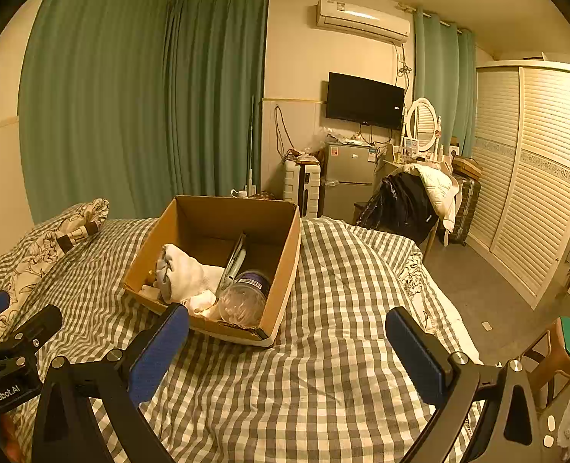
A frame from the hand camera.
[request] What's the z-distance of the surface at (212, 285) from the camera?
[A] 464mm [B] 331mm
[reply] B
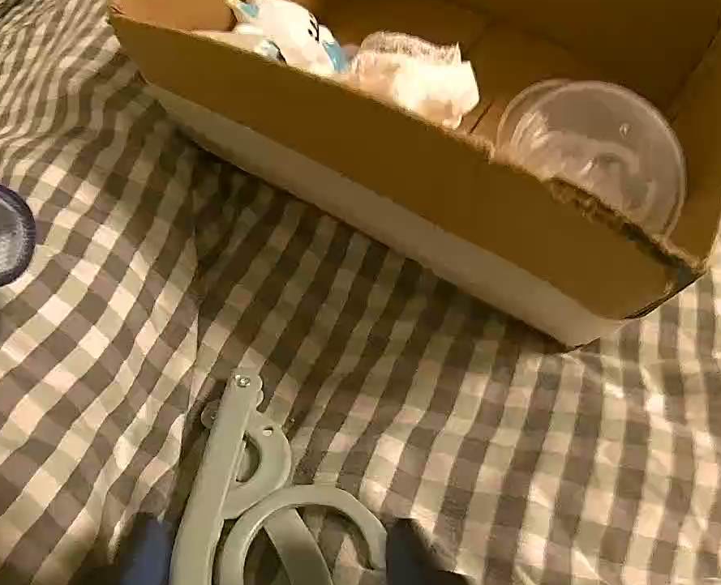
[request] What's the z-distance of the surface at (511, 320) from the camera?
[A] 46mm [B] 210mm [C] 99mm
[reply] B
